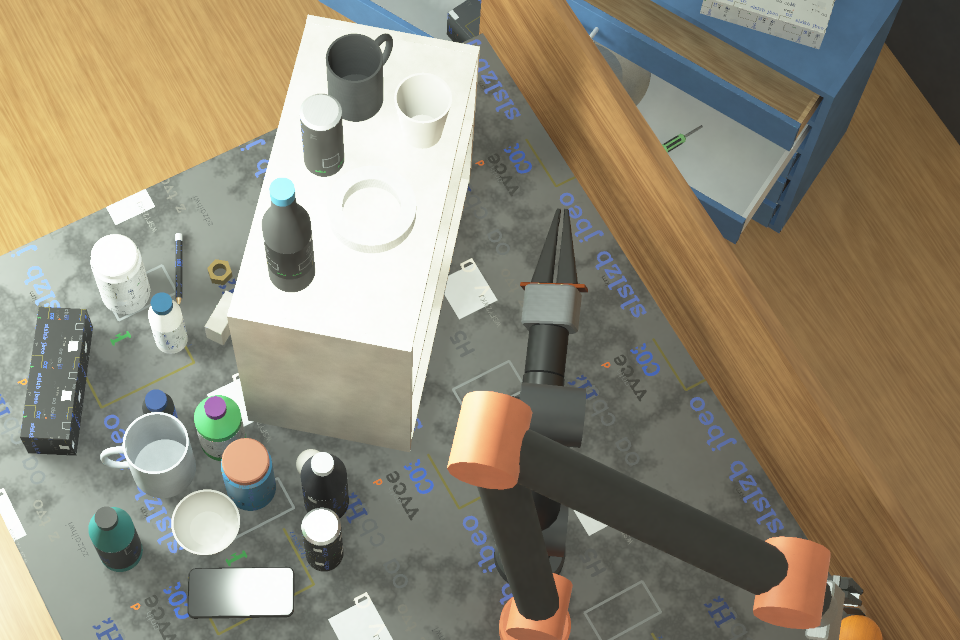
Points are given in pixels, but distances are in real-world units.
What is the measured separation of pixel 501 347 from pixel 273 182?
0.680 metres

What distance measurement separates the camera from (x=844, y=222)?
3.721m

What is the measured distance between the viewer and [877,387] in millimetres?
3590

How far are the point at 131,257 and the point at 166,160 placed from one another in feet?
3.173

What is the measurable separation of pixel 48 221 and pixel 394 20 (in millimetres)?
780

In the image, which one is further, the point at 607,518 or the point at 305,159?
the point at 305,159

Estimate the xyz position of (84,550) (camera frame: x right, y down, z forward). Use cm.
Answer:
(-55.3, 32.2, 275.0)

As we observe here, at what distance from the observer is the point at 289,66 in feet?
12.502

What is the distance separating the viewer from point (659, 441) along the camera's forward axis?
284.6 cm

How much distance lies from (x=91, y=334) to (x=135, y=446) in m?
0.203

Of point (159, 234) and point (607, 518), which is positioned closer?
point (607, 518)

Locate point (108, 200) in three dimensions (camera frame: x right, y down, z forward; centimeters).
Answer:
(-69.6, -22.4, 368.2)

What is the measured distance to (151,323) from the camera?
109.81 inches

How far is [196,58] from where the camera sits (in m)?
3.810

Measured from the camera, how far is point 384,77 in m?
2.634

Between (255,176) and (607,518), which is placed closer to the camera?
(607,518)

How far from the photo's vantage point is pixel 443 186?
2572 millimetres
